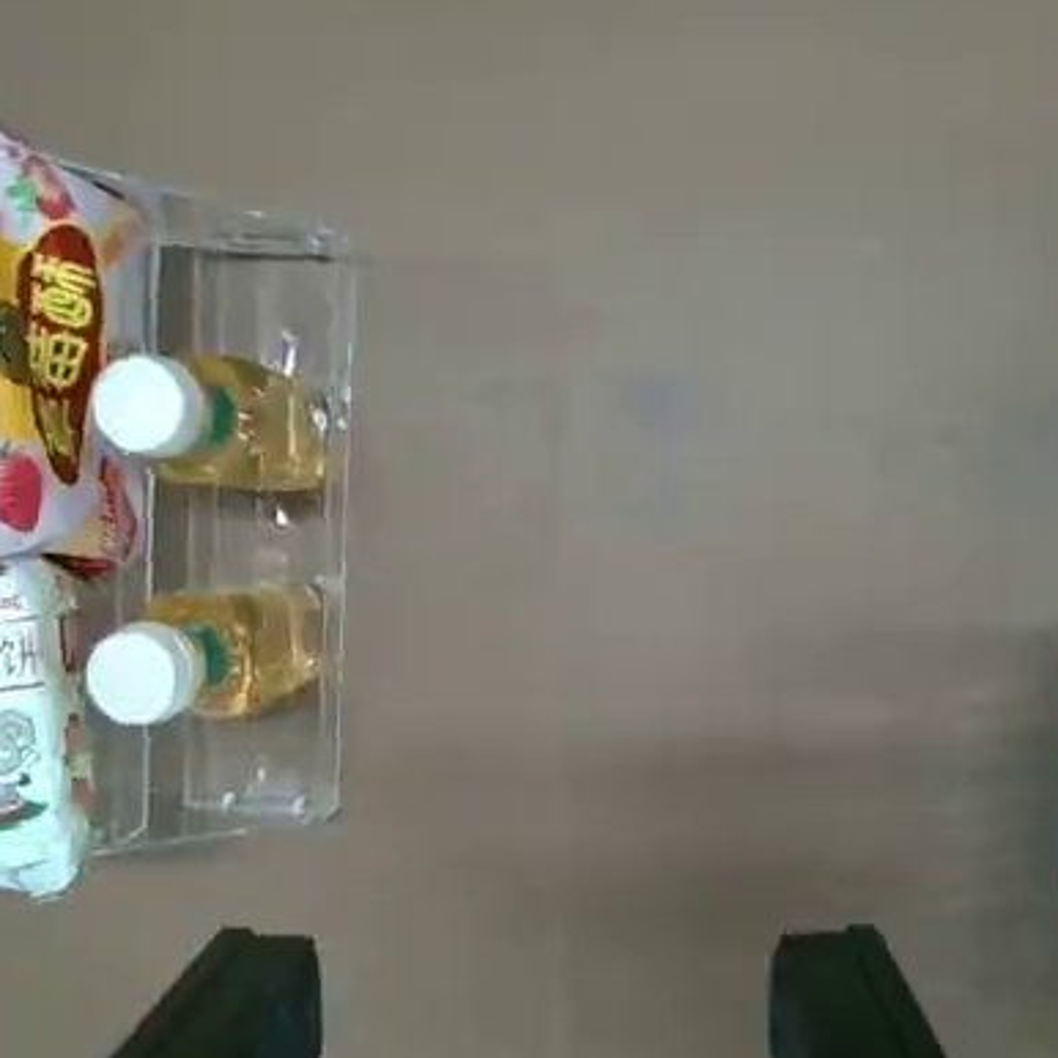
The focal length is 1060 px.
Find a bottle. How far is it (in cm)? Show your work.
Position in the image: (223, 420)
Endpoints: (209, 354), (209, 483)
Size in pixels = 483 - 354 = 129 px
Real size: about 5.9 cm
Depth = focal length * real size / size in pixels = 1060 * 5.9 / 129 = 48.5 cm
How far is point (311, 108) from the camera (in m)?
0.57
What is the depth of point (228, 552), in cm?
58.3
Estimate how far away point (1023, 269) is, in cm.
56.0
